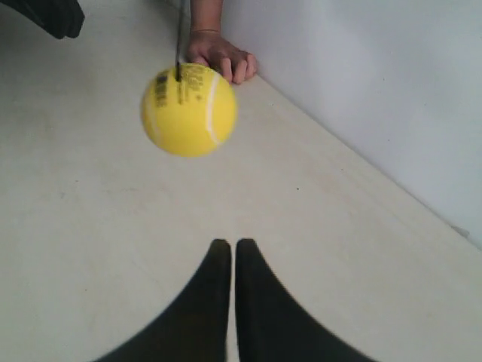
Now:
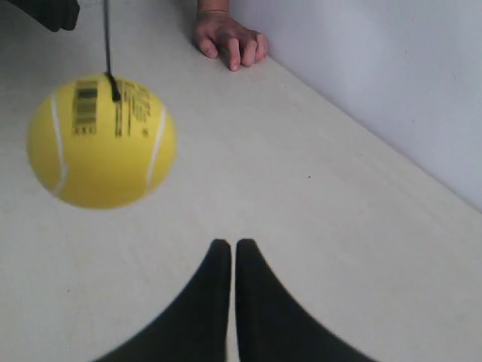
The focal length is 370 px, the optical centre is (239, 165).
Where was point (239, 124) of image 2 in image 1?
[232, 139]
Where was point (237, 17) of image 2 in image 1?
[228, 37]
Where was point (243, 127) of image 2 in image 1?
[236, 141]
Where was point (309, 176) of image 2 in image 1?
[297, 188]
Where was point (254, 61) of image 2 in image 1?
[244, 79]
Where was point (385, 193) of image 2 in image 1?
[364, 204]
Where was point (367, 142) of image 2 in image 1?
[348, 158]
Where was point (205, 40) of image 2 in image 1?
[198, 58]
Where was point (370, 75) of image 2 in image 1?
[351, 97]
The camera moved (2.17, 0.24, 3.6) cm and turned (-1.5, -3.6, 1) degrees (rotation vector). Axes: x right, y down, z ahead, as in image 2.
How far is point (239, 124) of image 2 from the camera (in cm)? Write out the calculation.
In image 1: (232, 139)
Lens distortion: small
Corrected for the turn = (232, 139) rotated by (1.5, 3.6, -1) degrees = (255, 129)
Disparity in x = 255 − 239 = 16 px
Pixels from centre = 255 − 239 = 16 px
Depth = (focal length × move right − pixels from centre × move ahead) ÷ disparity = (370 × 2.17 − 16 × 3.6) ÷ 16 = (802.9 − 57.6) ÷ 16 = 745.3 ÷ 16 = 46.6 cm
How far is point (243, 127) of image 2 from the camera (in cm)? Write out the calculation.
In image 1: (236, 141)
Lens distortion: small
Corrected for the turn = (236, 141) rotated by (1.5, 3.6, -1) degrees = (259, 131)
Disparity in x = 259 − 243 = 16 px
Pixels from centre = 259 − 239 = 20 px
Depth = (focal length × move right − pixels from centre × move ahead) ÷ disparity = (370 × 2.17 − 20 × 3.6) ÷ 16 = (802.9 − 72) ÷ 16 = 730.9 ÷ 16 = 45.7 cm
